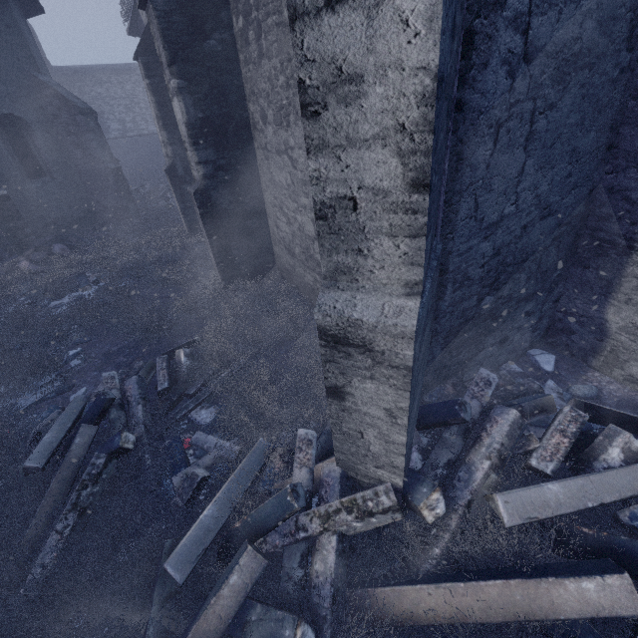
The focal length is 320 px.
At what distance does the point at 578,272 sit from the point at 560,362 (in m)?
1.28

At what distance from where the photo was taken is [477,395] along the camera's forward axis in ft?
11.3

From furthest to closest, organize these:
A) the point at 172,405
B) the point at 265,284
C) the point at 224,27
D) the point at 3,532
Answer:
the point at 265,284
the point at 224,27
the point at 172,405
the point at 3,532

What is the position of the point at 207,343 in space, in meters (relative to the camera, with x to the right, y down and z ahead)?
(-1.78, 0.39, 5.11)

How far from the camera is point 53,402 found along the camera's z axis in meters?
4.82

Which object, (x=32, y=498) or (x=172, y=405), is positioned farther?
(x=172, y=405)

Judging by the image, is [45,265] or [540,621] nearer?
[540,621]

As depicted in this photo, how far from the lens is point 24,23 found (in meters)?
10.8

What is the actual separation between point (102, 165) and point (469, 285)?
1347 cm

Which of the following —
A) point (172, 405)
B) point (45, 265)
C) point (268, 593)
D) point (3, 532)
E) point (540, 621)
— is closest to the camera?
point (540, 621)

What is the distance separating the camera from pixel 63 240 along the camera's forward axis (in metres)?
10.2

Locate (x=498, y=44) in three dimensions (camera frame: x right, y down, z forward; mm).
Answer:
(1220, -1861, 2162)

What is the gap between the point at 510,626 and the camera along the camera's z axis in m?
2.09

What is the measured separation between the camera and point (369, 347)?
6.27ft

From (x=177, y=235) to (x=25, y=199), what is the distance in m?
5.19

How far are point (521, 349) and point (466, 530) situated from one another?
289 cm

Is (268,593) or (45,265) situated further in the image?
(45,265)

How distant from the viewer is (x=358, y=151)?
150cm

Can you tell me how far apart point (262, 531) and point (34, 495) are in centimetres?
256

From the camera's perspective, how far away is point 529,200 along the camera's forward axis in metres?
3.11

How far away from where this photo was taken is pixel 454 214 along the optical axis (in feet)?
8.80

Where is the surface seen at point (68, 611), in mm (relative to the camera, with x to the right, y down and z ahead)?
(-1943, 2268, 2473)

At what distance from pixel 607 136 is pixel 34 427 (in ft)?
24.0
